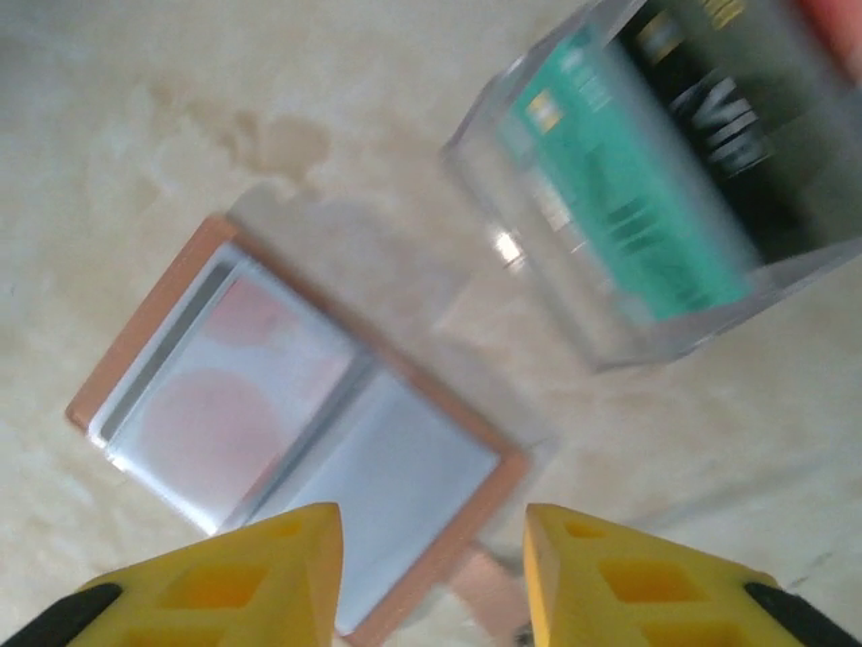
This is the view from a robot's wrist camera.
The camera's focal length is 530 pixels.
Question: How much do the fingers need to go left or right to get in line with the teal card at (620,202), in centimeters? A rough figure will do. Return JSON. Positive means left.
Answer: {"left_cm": -6}

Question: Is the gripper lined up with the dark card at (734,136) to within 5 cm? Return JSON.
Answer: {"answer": false}

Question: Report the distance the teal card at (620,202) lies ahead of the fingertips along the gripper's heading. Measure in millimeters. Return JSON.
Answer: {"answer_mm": 102}

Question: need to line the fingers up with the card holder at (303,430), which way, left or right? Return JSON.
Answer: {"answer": "left"}

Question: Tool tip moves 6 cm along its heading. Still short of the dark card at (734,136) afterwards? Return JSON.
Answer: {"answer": true}

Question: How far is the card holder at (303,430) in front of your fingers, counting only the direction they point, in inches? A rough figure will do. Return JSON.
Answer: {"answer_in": 4}

